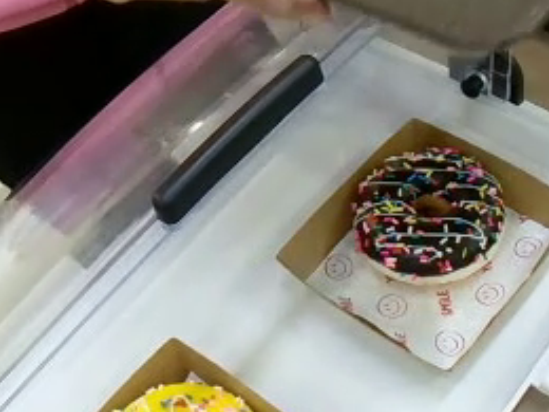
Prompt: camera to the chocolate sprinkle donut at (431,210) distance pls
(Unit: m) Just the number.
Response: 0.453

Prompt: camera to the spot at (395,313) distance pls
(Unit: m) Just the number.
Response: 0.439

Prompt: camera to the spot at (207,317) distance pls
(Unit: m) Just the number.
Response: 0.471

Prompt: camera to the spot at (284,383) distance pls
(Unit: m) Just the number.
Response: 0.436

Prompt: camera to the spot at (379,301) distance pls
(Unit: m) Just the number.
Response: 0.445

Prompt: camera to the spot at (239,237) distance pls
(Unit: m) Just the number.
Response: 0.506

